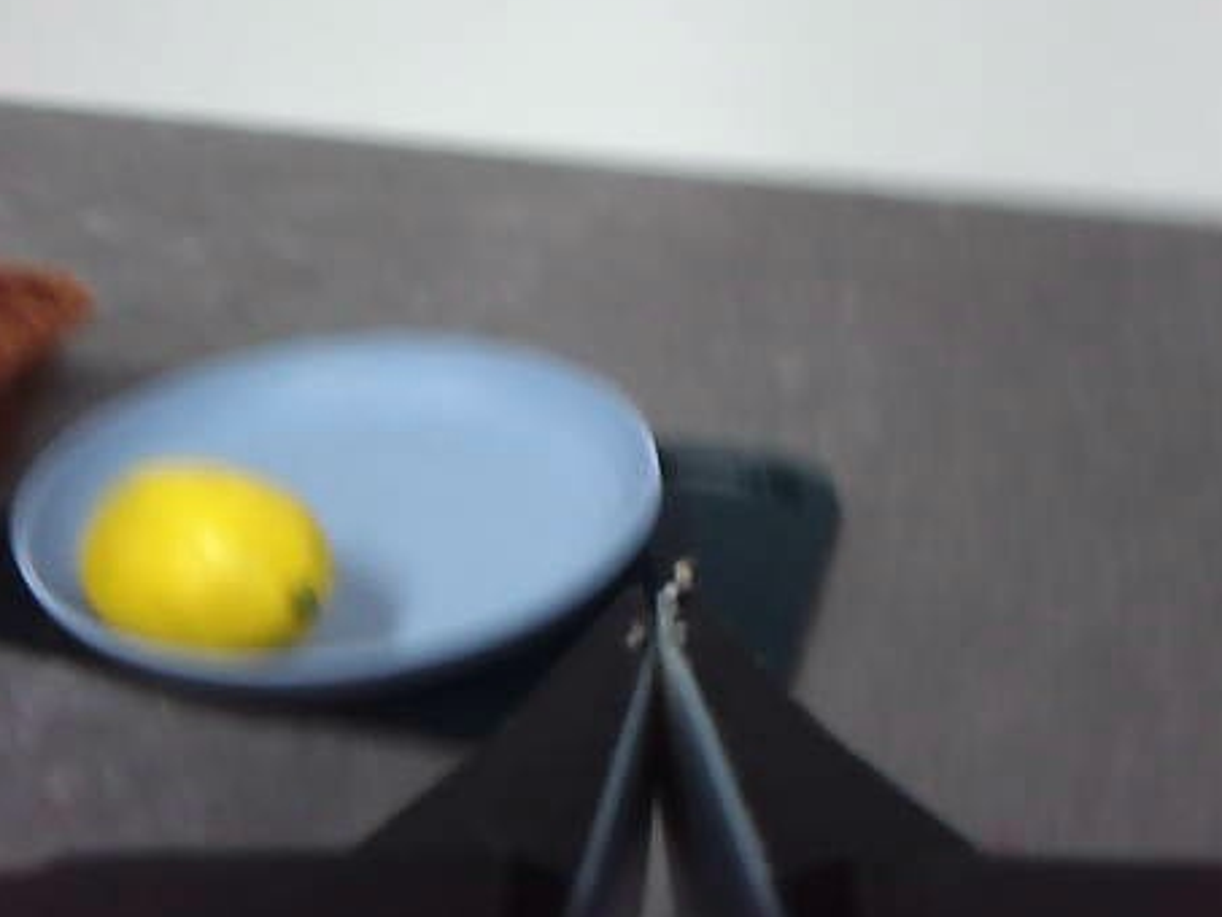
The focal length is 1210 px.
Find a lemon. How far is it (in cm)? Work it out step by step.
Position in the image: (200, 556)
Edges: (82, 537), (330, 575)
Size in the image = sqrt((330 - 82)^2 + (575 - 537)^2) = 251 px
Physical size ≈ 6.8 cm
Depth = focal length * physical size / size in the image = 1210 * 6.8 / 251 = 32.8 cm
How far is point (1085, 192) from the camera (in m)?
0.746
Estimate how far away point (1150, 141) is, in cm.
72.4
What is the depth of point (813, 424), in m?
0.497
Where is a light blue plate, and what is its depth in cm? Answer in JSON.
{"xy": [478, 476], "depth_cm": 43.5}
